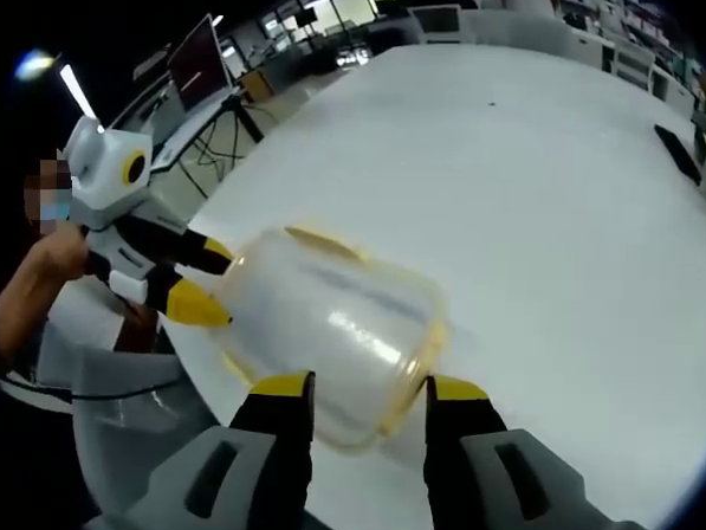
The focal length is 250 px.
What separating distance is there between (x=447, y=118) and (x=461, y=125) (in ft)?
0.107

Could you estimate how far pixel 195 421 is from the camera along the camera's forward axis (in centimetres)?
21.7

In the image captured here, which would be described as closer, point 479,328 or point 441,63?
point 479,328

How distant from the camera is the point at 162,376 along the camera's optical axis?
0.768ft

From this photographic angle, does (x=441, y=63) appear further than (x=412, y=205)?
Yes

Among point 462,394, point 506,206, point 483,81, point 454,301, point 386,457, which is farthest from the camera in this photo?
point 483,81

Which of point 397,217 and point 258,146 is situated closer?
point 397,217

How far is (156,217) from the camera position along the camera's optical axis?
16.9cm

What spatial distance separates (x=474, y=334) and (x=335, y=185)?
0.247m

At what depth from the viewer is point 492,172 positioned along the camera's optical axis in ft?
0.782

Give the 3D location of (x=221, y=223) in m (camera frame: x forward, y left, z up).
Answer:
(0.395, 0.232, 0.074)

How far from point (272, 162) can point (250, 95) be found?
4.825 metres

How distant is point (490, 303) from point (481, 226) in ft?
0.252

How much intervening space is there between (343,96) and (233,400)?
63.6 cm

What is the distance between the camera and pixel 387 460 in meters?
0.144

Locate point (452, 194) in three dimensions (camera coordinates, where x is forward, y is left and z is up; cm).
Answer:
(24.3, -10.4, 7.5)

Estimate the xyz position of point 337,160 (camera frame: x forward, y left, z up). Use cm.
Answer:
(35.1, 2.4, 15.6)

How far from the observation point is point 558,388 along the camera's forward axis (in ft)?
0.395

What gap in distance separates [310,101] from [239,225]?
17.98 inches

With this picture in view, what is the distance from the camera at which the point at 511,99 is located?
0.989ft

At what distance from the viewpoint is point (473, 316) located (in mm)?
177

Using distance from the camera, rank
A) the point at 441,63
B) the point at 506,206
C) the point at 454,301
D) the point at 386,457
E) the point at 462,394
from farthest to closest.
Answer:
the point at 441,63 → the point at 506,206 → the point at 454,301 → the point at 386,457 → the point at 462,394

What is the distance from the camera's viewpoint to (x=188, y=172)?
0.737m
